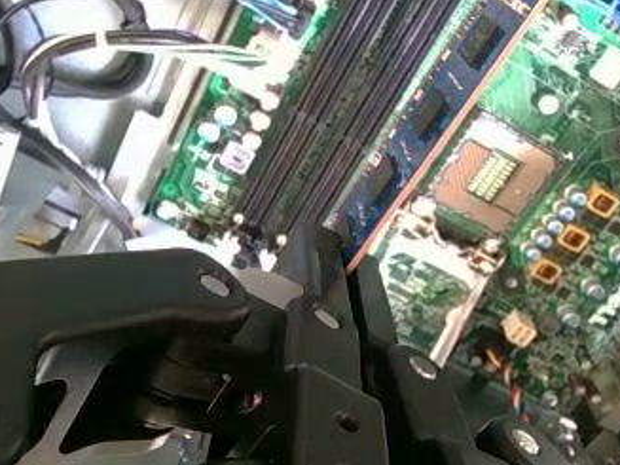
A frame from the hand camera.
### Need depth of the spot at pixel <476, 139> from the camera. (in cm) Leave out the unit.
30.4

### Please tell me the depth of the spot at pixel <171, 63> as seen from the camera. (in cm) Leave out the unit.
30.9

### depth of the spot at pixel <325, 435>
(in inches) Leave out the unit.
3.3

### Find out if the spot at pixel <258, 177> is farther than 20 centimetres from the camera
Yep

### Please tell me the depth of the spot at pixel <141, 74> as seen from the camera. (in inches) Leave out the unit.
11.9

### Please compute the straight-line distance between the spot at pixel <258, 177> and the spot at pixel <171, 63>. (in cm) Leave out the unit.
5.8

